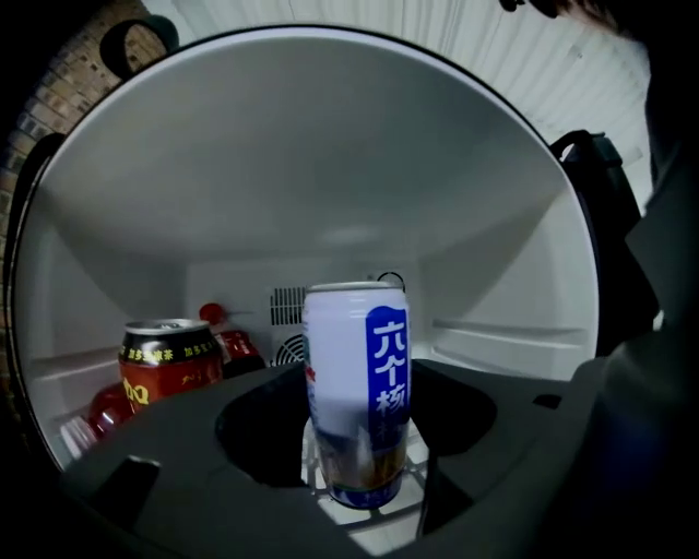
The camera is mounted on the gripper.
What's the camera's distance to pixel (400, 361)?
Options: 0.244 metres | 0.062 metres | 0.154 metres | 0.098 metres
0.062 metres
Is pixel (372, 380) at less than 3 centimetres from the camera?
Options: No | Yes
No
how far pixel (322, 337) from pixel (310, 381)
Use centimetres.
2.3 centimetres
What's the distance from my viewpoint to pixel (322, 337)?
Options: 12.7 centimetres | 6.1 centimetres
6.1 centimetres
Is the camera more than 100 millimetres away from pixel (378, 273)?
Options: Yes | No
Yes
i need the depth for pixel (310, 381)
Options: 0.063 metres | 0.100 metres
0.063 metres
